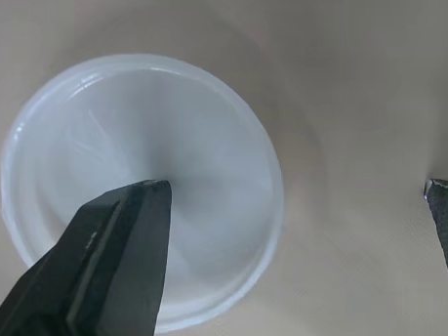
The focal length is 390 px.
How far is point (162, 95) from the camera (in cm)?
9.2
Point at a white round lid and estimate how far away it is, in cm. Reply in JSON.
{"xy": [174, 147], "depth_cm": 9.7}
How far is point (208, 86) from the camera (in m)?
0.093
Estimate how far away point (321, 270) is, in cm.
10.7
